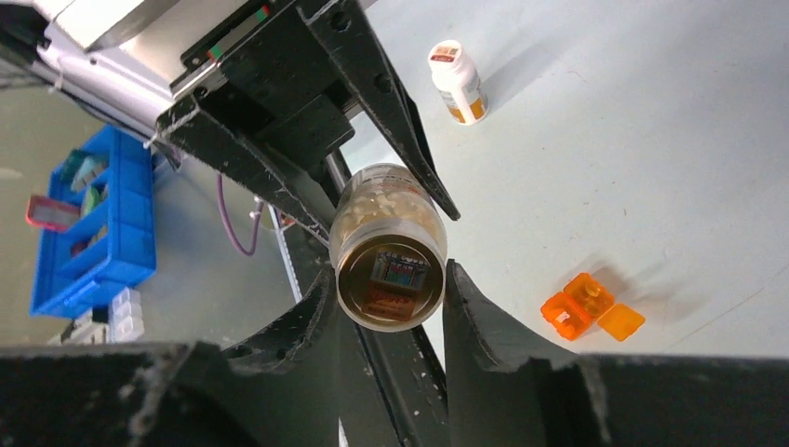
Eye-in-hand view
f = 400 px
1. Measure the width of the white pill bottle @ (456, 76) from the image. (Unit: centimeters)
Approximately 4.8 centimeters
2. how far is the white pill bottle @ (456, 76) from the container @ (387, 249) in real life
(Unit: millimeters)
Approximately 362 millimeters
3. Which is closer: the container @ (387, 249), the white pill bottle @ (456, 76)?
The container
